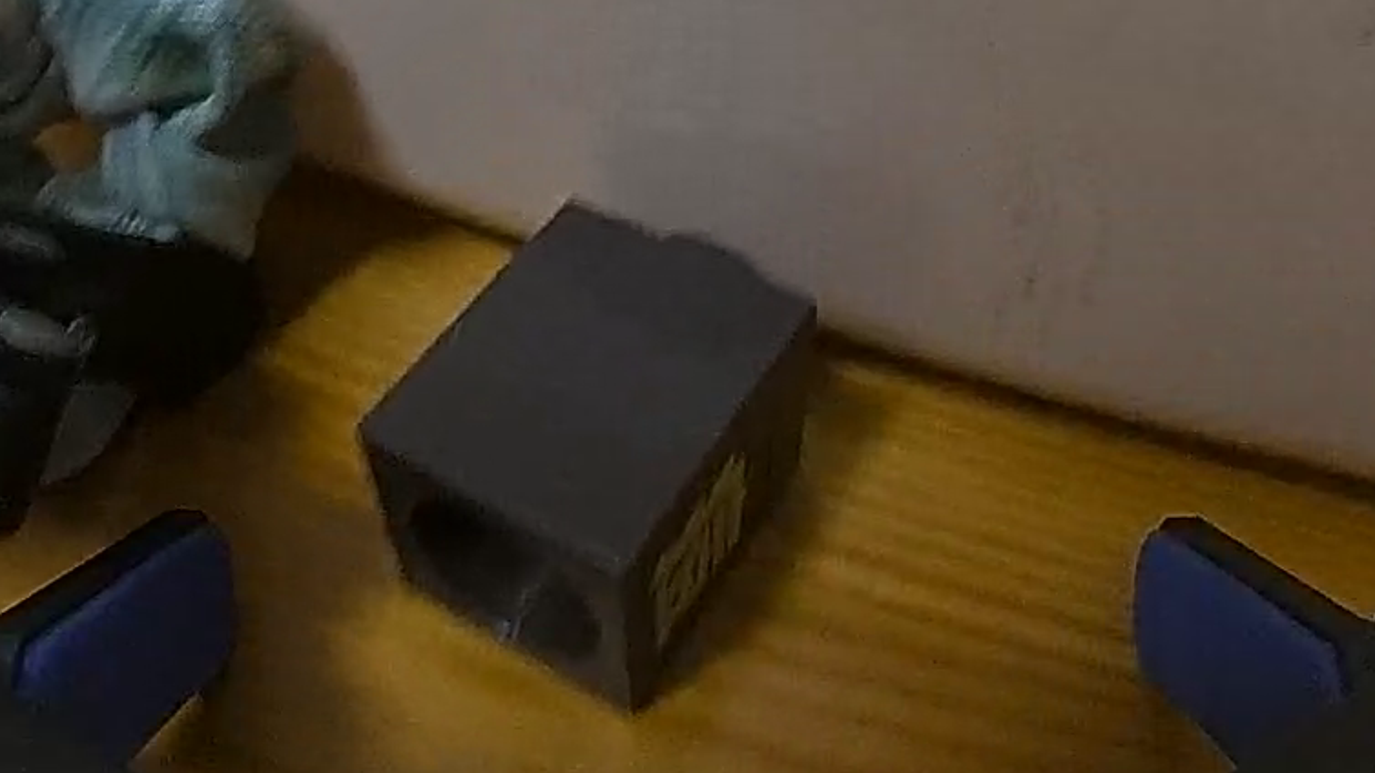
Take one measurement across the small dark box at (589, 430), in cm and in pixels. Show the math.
True size ~ 4.9 cm
Endpoints: (468, 621), (709, 243)
Apparent size = sqrt((709 - 468)**2 + (621 - 243)**2) = 448 px
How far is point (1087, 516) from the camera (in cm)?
16.3
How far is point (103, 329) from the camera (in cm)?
14.8
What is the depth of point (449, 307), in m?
0.186
